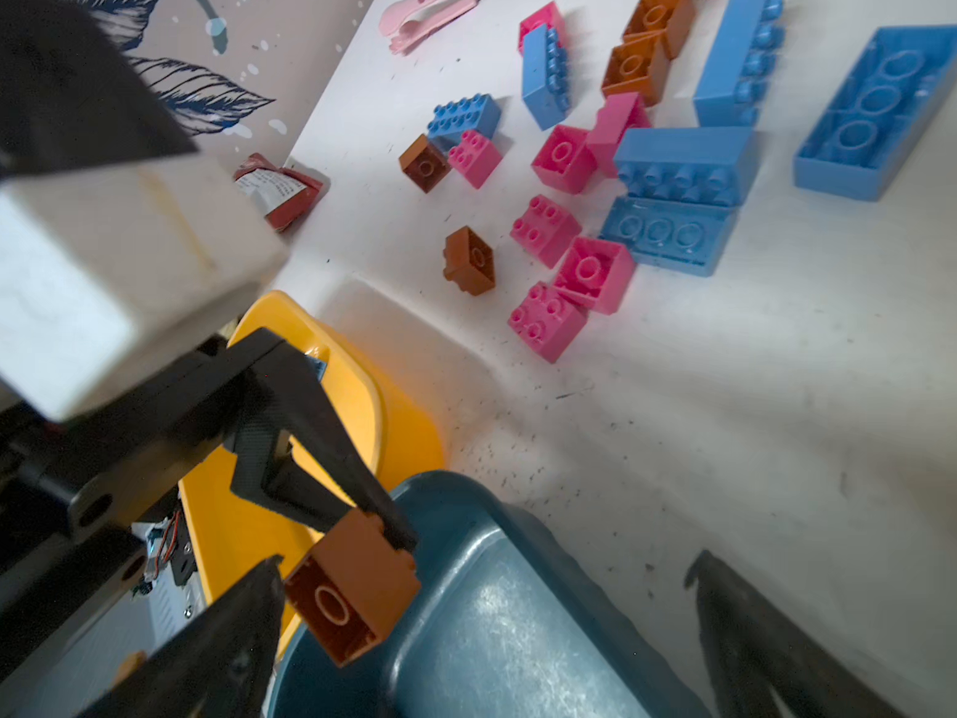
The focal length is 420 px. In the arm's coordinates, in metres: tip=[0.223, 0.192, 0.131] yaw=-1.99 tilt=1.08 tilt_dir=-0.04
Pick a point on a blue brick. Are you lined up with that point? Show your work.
Blue brick: pixel (868, 130)
Spot straight below the gripper: (643, 577)
Gap right in the image ≈ 0.128 m
Gap up in the image ≈ 0.151 m
Image right, in the arm's axes = (cos(yaw), sin(yaw)) = (cos(-1.99), sin(-1.99)) = (-0.407, -0.913)
Image up, in the arm's axes = (-sin(yaw), cos(yaw)) = (0.913, -0.407)
Move = gap right × image right + gap up × image up = 0.128 × (-0.407, -0.913) + 0.151 × (0.913, -0.407) = (0.086, -0.178) m
Goal = tip + move = (0.223, 0.192) + (0.086, -0.178) = (0.309, 0.014) m
Distance to move = √(0.086² + (-0.178)²) = 0.198 m
Lined up (within 0.02 m)? 0.198 ≥ 0.02, so no
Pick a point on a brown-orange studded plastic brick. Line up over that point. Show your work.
Brown-orange studded plastic brick: pixel (354, 585)
Spot straight below the gripper: (643, 577)
Gap right in the image ≈ -0.051 m
Gap up in the image ≈ -0.002 m
Image right, in the arm's axes = (cos(yaw), sin(yaw)) = (cos(-1.99), sin(-1.99)) = (-0.407, -0.913)
Image up, in the arm's axes = (-sin(yaw), cos(yaw)) = (0.913, -0.407)
Move = gap right × image right + gap up × image up = -0.051 × (-0.407, -0.913) + (-0.002) × (0.913, -0.407) = (0.019, 0.047) m
Goal = tip + move = (0.223, 0.192) + (0.019, 0.047) = (0.242, 0.239) m
Distance to move = √(0.019² + 0.047²) = 0.051 m
Lined up before the move (within 0.02 m)? 0.051 ≥ 0.02, so no
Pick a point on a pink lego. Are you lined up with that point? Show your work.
Pink lego: pixel (548, 321)
Spot straight below the gripper: (643, 577)
Gap right in the image ≈ -0.025 m
Gap up in the image ≈ 0.119 m
Image right, in the arm's axes = (cos(yaw), sin(yaw)) = (cos(-1.99), sin(-1.99)) = (-0.407, -0.913)
Image up, in the arm's axes = (-sin(yaw), cos(yaw)) = (0.913, -0.407)
Move = gap right × image right + gap up × image up = -0.025 × (-0.407, -0.913) + 0.119 × (0.913, -0.407) = (0.119, -0.026) m
Goal = tip + move = (0.223, 0.192) + (0.119, -0.026) = (0.342, 0.166) m
Distance to move = √(0.119² + (-0.026)²) = 0.122 m
Lined up (within 0.02 m)? 0.122 ≥ 0.02, so no
